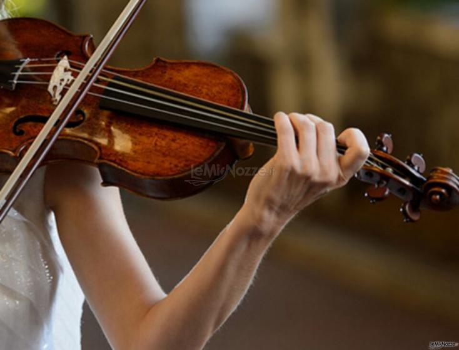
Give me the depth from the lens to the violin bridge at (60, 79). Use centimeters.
119.1 centimeters
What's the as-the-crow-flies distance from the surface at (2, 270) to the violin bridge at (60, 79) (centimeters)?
17.8 centimeters
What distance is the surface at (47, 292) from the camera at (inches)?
48.2 inches
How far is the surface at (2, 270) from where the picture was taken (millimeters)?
1214 millimeters
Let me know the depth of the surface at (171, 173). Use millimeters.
1091 millimeters
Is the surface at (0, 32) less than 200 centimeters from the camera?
yes
